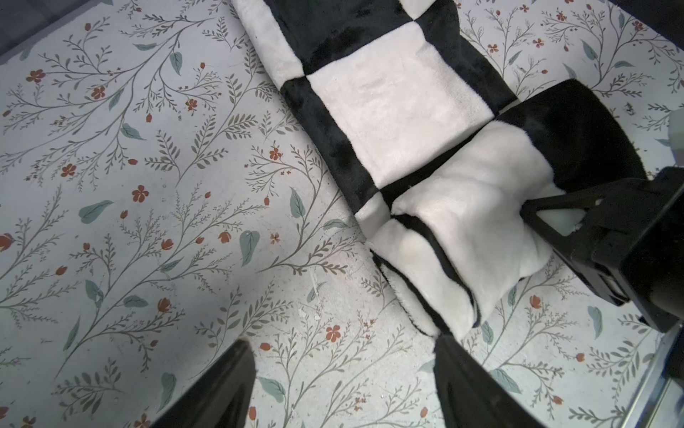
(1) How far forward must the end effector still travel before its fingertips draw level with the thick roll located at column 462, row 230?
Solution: 0.094 metres.
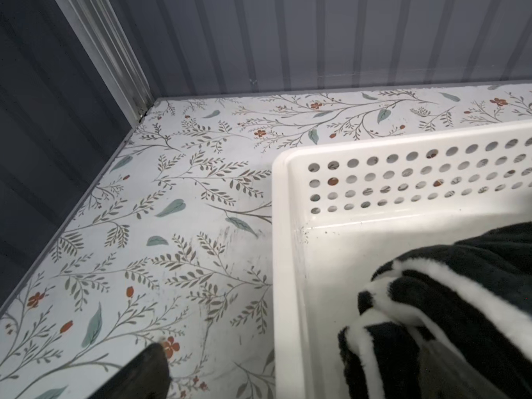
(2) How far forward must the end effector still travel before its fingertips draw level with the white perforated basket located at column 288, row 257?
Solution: 0.054 metres.
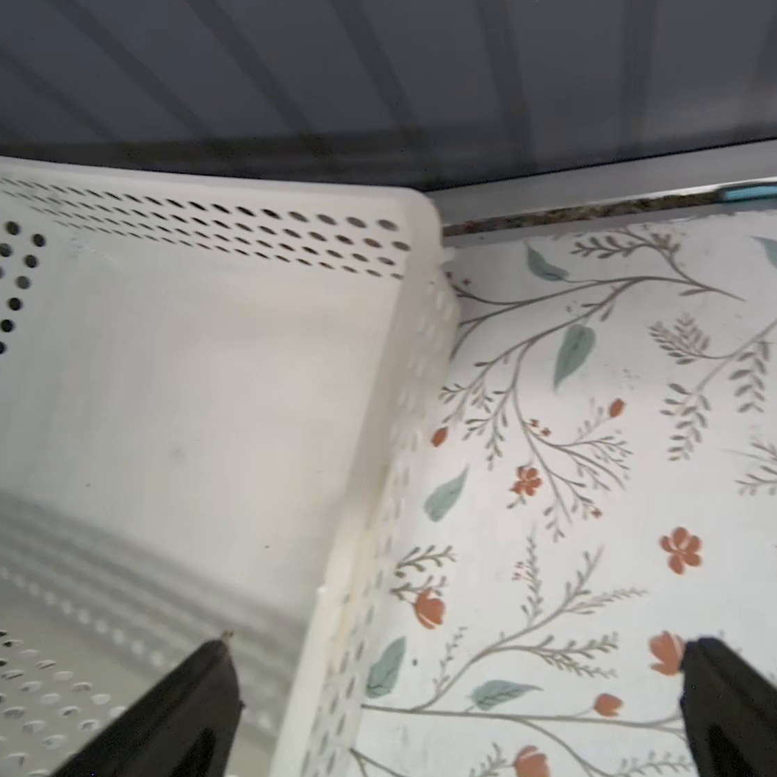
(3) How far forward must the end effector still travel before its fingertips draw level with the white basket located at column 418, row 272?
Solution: 0.105 metres.
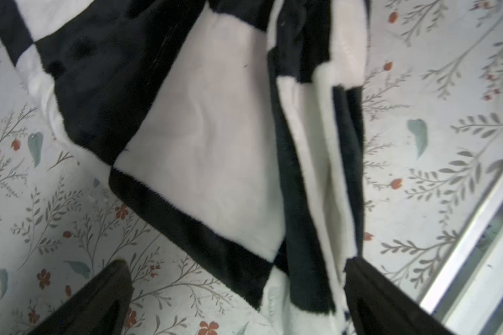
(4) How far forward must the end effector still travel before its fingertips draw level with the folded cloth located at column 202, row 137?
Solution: 0.111 metres.
